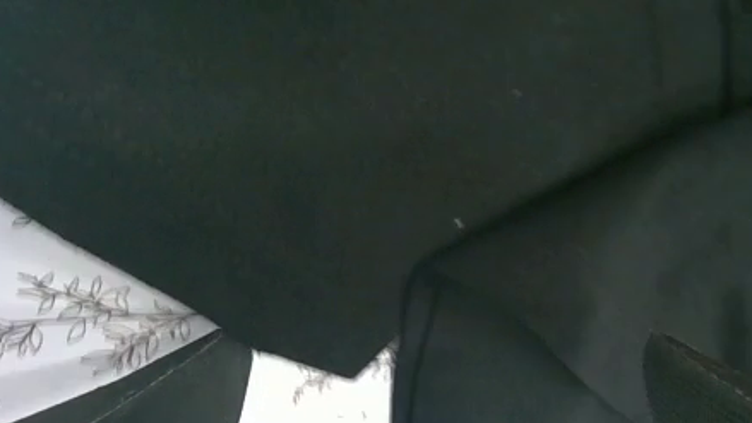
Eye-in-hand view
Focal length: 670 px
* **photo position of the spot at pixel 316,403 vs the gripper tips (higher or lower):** lower
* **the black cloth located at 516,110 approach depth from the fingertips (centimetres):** 5.4
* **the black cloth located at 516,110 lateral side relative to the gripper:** right
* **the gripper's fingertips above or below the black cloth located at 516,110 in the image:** below
